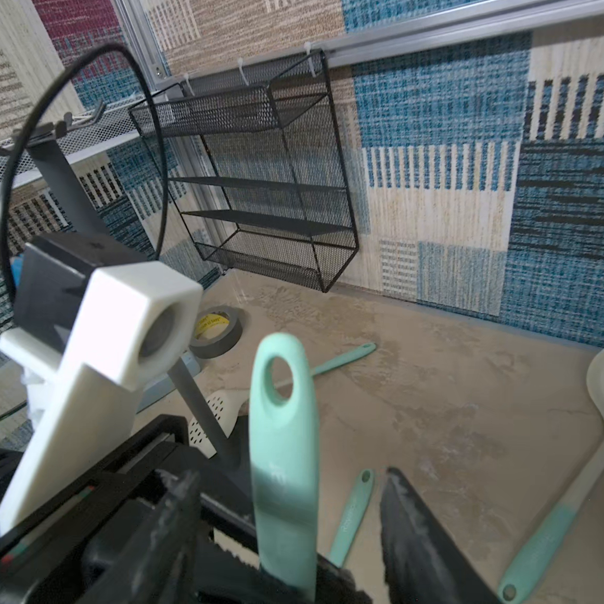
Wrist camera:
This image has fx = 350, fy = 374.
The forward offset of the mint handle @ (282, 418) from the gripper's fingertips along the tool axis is 1.5 cm.
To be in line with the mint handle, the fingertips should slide 0.3 cm to the left.
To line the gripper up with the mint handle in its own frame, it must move 1.1 cm up.
